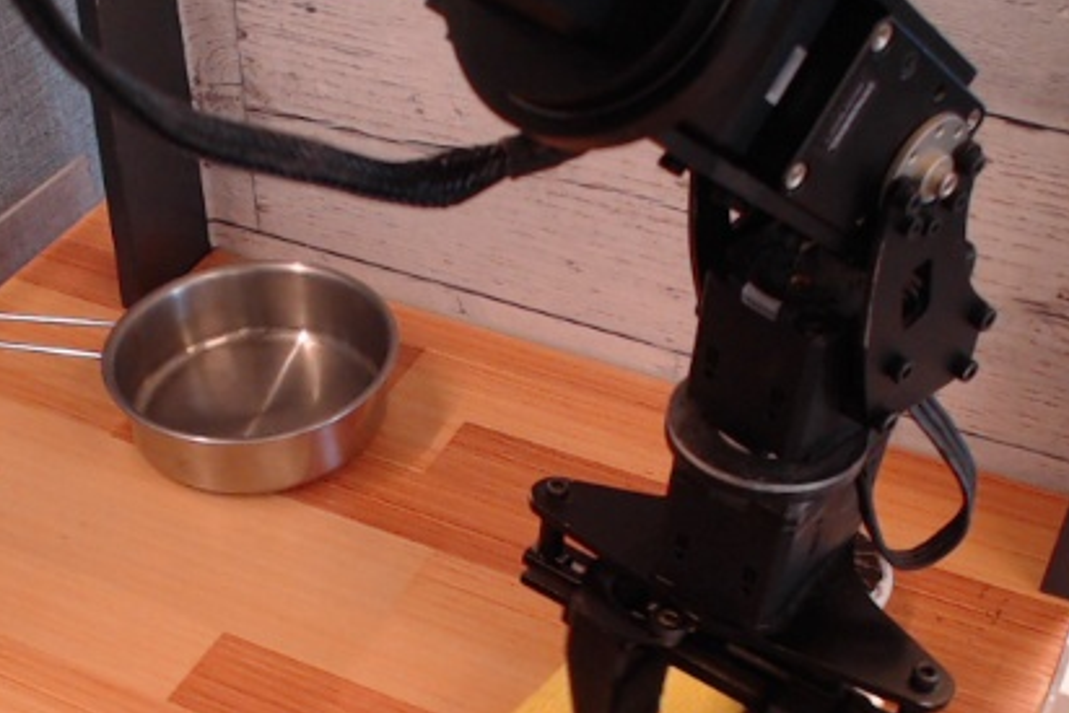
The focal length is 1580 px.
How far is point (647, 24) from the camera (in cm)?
19.4
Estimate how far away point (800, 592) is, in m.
0.338
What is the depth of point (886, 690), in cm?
32.4
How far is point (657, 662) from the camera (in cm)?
38.5
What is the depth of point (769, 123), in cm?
23.4
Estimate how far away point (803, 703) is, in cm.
33.9
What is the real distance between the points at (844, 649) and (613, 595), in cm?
5.5
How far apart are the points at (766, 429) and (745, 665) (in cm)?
7.1
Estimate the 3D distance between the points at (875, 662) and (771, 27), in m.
0.149
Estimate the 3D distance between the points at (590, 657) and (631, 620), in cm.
1.4
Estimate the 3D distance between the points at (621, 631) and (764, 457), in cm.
6.8
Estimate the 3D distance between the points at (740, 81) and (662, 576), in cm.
13.6
